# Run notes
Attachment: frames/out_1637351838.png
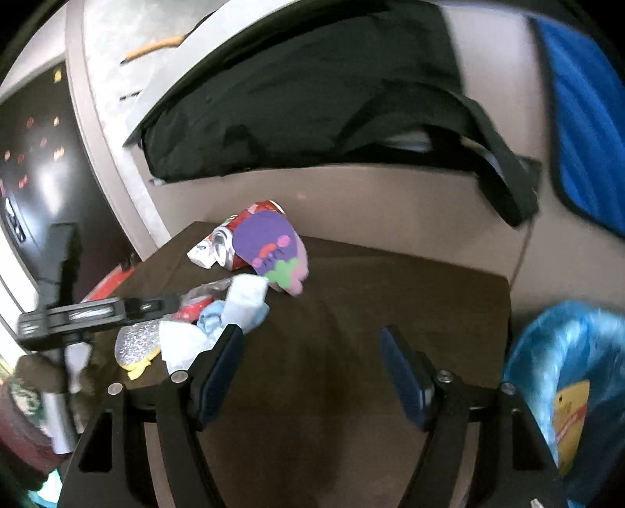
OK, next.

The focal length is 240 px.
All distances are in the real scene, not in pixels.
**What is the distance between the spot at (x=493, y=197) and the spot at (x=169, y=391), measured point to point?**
About 9.3 inches

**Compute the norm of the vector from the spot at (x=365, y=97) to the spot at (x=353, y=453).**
About 10.8 inches

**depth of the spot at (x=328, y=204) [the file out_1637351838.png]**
About 11.3 inches

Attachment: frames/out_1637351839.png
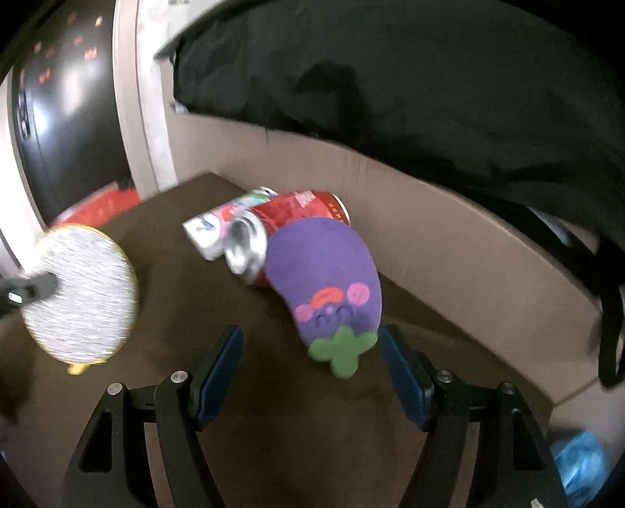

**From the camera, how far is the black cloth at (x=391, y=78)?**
About 4.5 inches

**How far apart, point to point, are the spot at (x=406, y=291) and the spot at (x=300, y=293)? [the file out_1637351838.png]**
About 4.3 inches

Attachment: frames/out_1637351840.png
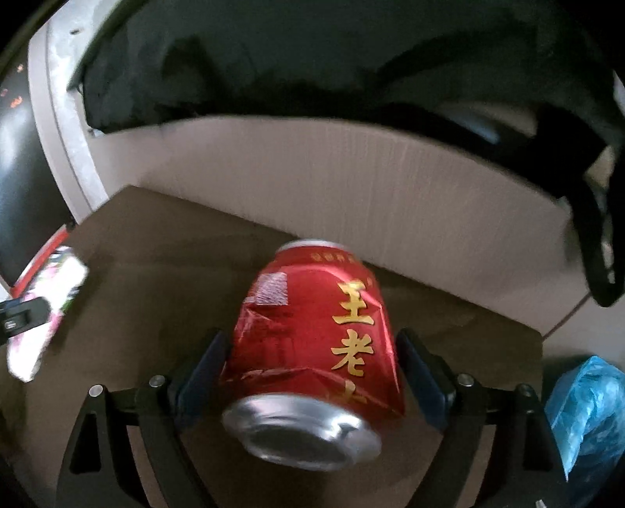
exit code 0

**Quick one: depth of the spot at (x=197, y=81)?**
About 4.9 inches

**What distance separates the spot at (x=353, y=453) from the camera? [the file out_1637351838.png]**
About 4.8 inches

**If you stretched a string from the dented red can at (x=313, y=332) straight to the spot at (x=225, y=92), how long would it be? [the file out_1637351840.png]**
About 6.4 inches

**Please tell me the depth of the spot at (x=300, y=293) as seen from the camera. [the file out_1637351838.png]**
About 10.0 inches

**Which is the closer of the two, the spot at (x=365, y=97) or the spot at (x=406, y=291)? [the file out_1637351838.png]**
The spot at (x=365, y=97)

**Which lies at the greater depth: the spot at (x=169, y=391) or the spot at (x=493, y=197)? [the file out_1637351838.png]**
The spot at (x=493, y=197)

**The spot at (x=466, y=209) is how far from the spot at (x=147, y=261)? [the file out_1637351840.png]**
About 10.1 inches

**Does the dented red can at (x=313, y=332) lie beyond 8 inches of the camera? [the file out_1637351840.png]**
No

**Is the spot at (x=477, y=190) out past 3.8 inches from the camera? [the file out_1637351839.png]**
Yes

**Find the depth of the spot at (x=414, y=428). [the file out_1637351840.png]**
About 4.0 inches

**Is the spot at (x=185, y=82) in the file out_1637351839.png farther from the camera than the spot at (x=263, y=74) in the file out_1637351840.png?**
Yes

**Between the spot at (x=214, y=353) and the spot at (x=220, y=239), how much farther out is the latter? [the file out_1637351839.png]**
About 5.2 inches

